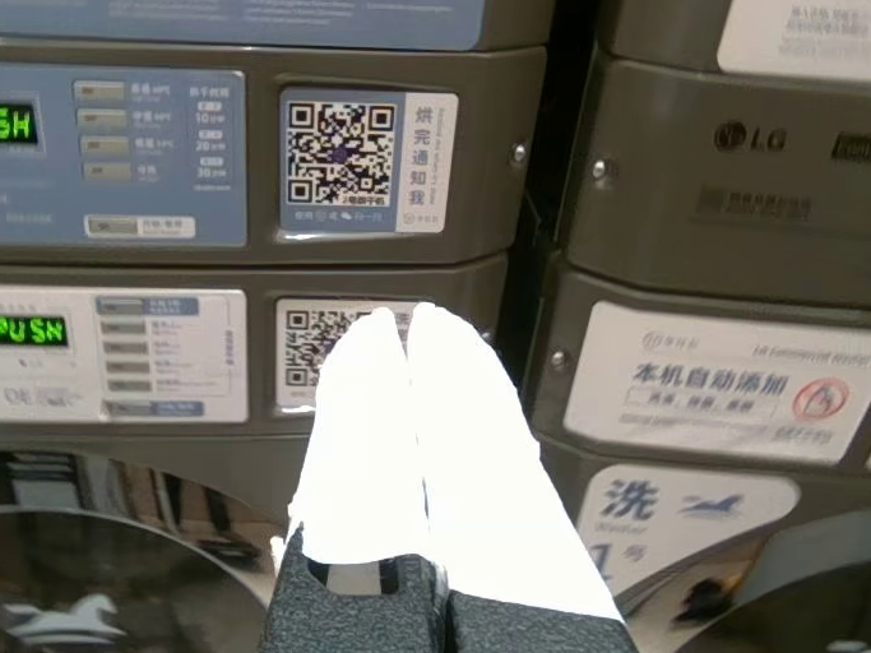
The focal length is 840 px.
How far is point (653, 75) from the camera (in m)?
0.46
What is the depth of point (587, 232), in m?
0.52
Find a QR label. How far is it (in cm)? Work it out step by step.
Pixel: (341, 132)
Opposite edges: (289, 152), (395, 156)
Size in pixels = √((395 - 289)² + (156 - 152)²) = 106 px
Physical size ≈ 6.2 cm
Distance from the camera = focal length · physical size / size in pixels = 840 · 6.2 / 106 = 49.1 cm
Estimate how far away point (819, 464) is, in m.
0.58
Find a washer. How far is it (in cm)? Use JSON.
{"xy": [851, 476], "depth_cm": 59.0}
